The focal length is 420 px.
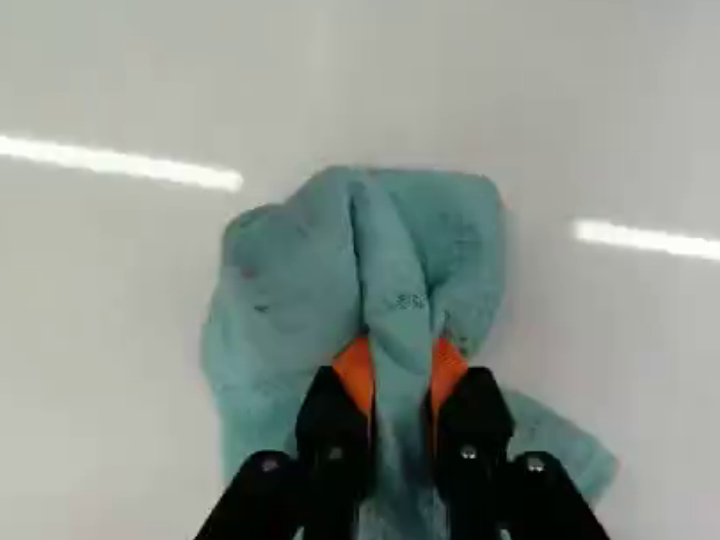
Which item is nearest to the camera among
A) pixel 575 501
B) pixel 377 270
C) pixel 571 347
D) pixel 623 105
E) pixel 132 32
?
pixel 575 501

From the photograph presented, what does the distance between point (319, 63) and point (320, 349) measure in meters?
0.165

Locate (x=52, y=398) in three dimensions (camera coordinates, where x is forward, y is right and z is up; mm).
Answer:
(222, -152, -64)

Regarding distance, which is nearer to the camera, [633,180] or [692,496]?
[692,496]

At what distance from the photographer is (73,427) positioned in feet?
0.716

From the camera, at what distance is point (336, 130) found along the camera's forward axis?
23.7cm

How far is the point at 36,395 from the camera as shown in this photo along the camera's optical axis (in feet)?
0.732

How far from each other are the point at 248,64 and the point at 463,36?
123 mm

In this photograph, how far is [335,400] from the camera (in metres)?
0.137

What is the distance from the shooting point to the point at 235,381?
0.191 meters

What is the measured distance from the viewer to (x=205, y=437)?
0.211 meters

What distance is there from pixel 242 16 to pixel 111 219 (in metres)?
0.137

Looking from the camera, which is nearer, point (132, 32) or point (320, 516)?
point (320, 516)

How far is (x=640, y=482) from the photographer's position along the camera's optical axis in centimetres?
18.6

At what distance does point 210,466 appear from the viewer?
20.8cm

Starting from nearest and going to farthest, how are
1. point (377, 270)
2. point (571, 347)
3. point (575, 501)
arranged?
point (575, 501) → point (377, 270) → point (571, 347)

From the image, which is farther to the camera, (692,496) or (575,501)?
(692,496)

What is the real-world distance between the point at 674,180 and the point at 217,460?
0.902 ft

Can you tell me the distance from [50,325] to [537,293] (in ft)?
0.819

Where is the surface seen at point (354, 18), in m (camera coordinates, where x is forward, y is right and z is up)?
(0.250, -0.002, 0.145)

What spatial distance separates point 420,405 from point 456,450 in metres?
0.018

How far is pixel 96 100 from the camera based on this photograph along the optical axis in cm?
25.4

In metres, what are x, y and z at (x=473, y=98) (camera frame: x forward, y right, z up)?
(0.233, 0.064, 0.095)
